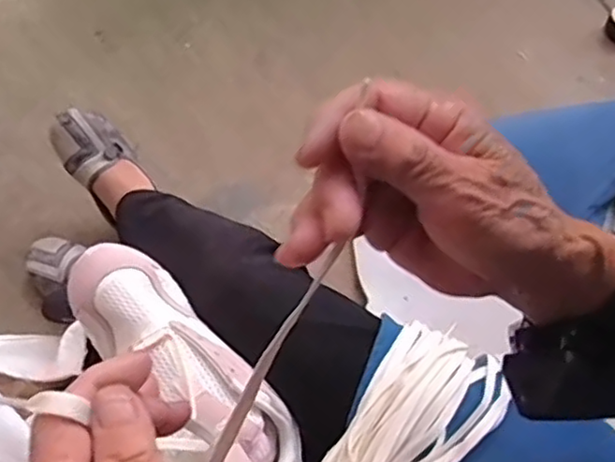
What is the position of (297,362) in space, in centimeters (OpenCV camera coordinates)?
(-0.8, 10.6, 52.3)

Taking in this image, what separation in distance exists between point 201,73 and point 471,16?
26.40 inches

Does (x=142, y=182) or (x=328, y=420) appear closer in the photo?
(x=328, y=420)

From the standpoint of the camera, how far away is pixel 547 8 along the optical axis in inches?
51.37

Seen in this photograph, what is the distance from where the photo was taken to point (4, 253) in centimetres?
94.0

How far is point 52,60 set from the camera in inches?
45.17

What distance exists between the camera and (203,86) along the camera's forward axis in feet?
3.575

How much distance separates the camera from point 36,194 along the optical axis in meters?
0.989

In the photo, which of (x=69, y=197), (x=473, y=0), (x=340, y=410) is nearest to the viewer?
(x=340, y=410)

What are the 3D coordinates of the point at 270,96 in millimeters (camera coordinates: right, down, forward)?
(-61, -224, 1116)

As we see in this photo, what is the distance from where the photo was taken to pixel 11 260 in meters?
0.935

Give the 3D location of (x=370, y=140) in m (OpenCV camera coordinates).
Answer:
(0.023, -0.033, 0.241)

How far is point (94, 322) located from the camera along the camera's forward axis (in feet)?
1.686

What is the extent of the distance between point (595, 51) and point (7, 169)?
105.0 centimetres

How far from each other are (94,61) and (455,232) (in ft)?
3.357

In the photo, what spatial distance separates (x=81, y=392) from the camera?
0.239 meters

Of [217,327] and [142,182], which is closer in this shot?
[217,327]

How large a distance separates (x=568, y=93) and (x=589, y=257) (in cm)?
104.0

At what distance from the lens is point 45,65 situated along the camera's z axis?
45.00 inches

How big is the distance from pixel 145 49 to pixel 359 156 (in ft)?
3.274

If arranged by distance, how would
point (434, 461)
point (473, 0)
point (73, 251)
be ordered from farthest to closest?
point (473, 0), point (73, 251), point (434, 461)

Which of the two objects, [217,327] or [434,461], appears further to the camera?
[217,327]

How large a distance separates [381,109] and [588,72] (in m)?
1.078
